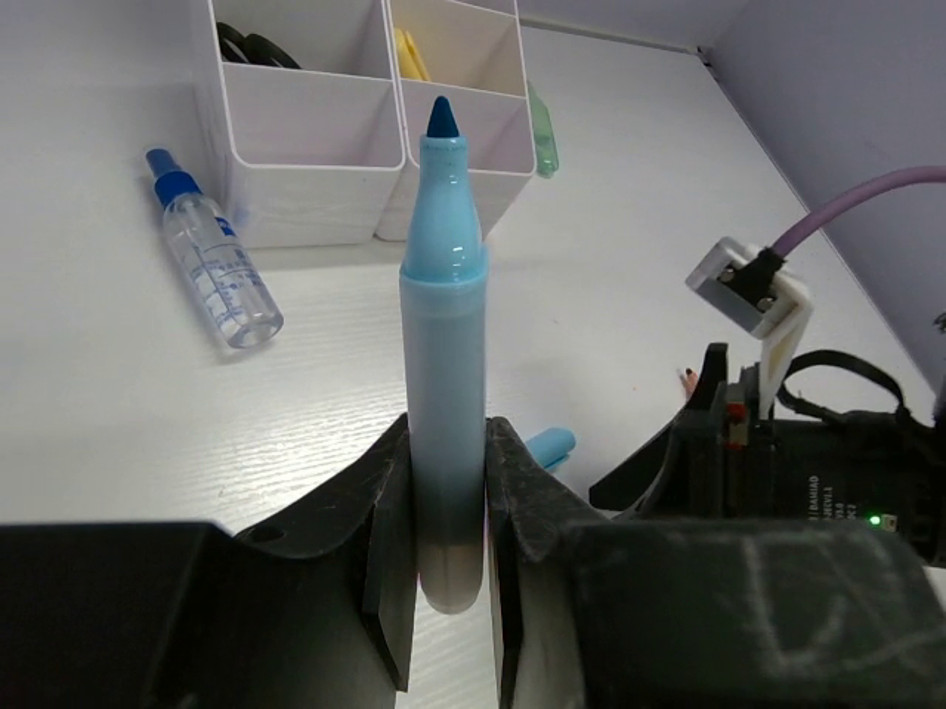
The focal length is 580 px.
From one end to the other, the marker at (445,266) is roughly 93 millimetres.
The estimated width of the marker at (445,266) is 13 millimetres.
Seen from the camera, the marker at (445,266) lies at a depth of 90 millimetres.
